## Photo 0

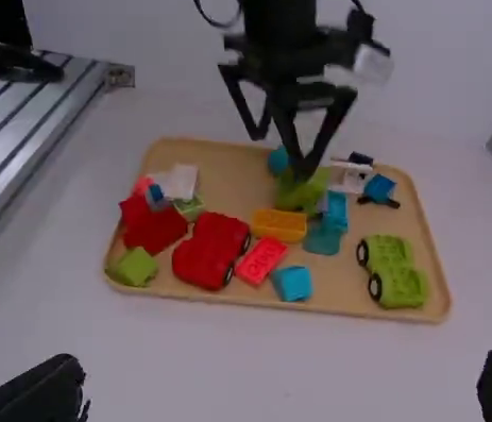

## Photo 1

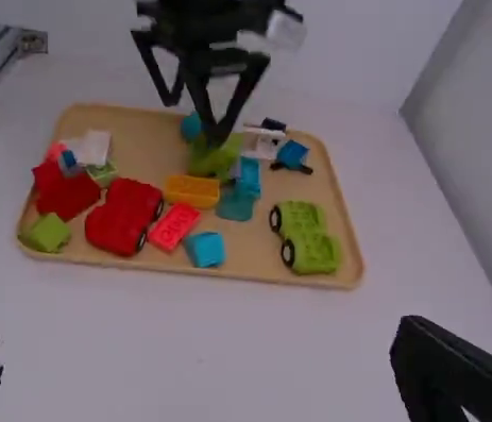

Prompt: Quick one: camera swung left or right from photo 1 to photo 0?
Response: left

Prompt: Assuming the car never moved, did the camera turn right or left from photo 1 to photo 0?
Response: left

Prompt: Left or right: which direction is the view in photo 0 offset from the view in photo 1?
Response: left

